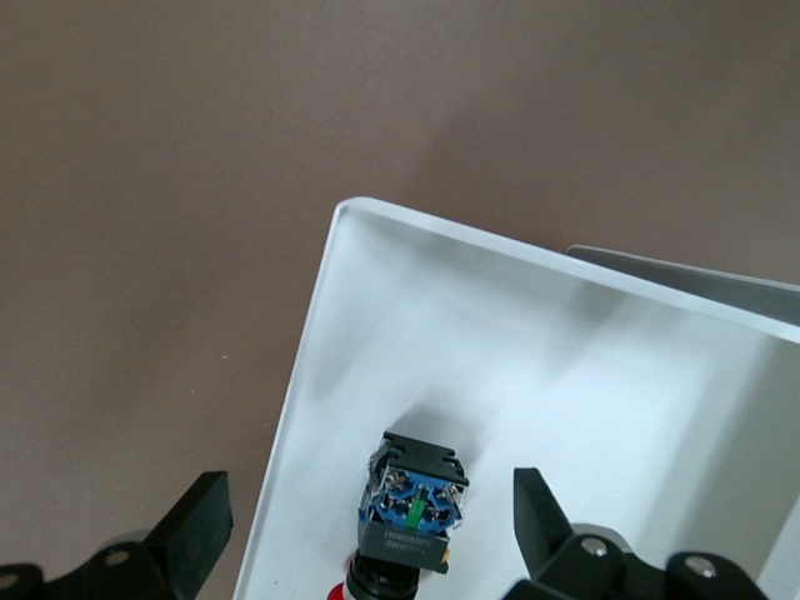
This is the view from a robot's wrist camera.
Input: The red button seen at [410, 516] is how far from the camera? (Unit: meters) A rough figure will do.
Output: 0.17 m
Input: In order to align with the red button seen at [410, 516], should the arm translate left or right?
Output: Right
